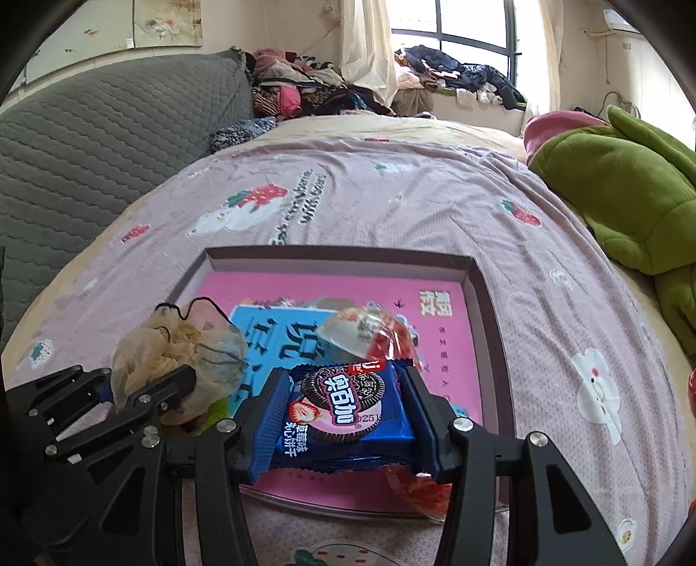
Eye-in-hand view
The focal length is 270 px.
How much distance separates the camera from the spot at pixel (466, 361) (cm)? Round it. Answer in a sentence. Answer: The z-distance from the camera to the spot at pixel (466, 361) is 20 centimeters.
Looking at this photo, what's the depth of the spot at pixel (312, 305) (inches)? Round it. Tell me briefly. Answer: The depth of the spot at pixel (312, 305) is 10 inches.
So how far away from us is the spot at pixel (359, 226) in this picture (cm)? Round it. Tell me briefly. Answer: The depth of the spot at pixel (359, 226) is 34 centimeters.
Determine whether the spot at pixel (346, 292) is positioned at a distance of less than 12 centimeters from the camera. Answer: No
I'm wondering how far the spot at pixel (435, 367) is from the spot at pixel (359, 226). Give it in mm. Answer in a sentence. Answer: The distance separating the spot at pixel (359, 226) and the spot at pixel (435, 367) is roughly 218 millimeters.
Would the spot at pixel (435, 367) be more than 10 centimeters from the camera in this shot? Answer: Yes
